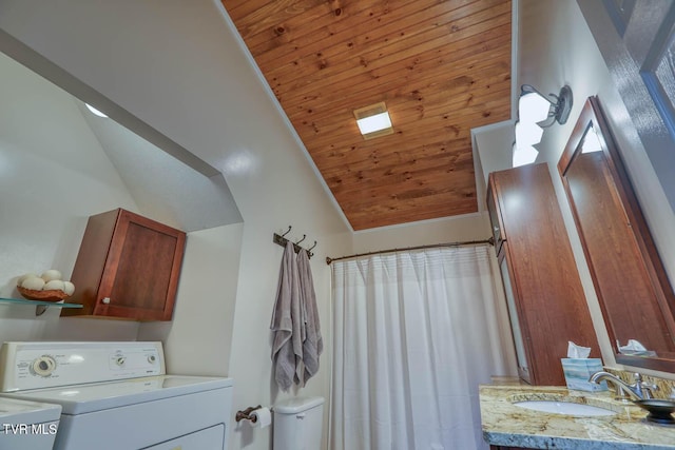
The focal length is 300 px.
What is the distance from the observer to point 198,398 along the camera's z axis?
1.24m

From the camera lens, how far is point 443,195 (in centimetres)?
272

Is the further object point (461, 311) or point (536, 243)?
point (461, 311)

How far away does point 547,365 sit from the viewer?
1438mm

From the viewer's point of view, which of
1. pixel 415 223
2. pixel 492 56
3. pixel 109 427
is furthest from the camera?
pixel 415 223

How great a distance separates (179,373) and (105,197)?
1150 mm

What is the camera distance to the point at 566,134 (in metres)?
1.38

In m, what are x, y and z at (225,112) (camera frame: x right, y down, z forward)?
(-0.67, -0.68, 1.81)

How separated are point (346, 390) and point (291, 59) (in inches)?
97.3

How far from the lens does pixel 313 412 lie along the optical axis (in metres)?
1.87

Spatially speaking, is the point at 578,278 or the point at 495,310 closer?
the point at 578,278

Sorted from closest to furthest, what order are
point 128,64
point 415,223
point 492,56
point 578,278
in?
point 128,64 → point 578,278 → point 492,56 → point 415,223

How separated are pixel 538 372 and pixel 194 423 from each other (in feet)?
5.08

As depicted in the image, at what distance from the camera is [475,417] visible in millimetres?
2021

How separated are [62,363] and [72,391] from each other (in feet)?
1.04

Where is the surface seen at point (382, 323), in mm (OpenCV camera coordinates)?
(363, 794, 2445)

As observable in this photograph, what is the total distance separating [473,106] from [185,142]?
1.86 m

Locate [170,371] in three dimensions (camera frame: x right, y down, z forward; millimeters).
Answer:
(-929, 814, 1679)

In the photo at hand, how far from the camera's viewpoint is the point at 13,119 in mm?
1528

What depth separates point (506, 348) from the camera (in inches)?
82.6

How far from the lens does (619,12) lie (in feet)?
1.94

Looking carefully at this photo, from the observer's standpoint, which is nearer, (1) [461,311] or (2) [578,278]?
(2) [578,278]

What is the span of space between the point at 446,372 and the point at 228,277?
65.4 inches
